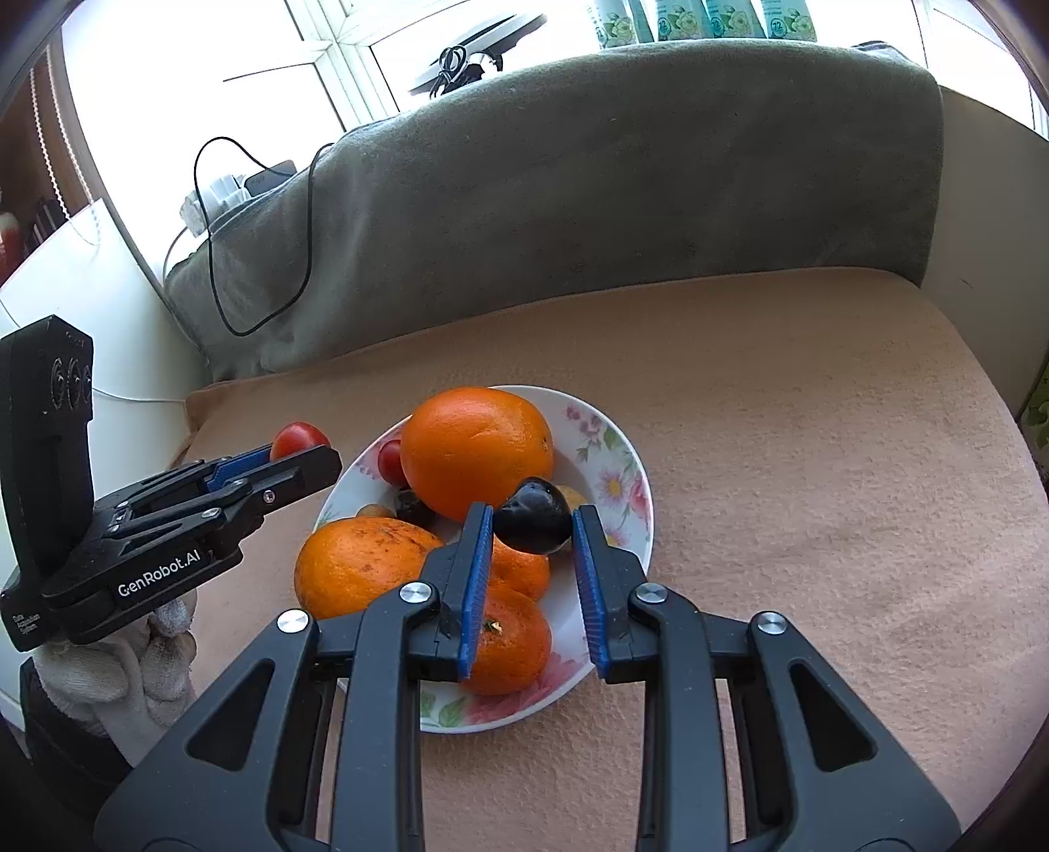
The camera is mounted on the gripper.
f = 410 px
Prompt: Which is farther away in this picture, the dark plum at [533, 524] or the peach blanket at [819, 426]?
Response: The peach blanket.

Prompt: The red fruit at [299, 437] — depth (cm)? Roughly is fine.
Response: Roughly 16 cm.

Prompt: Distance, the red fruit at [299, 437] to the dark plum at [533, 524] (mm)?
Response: Roughly 115 mm.

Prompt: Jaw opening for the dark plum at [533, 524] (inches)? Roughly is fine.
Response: Roughly 1 in.

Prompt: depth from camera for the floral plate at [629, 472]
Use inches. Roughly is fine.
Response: Roughly 7 in.

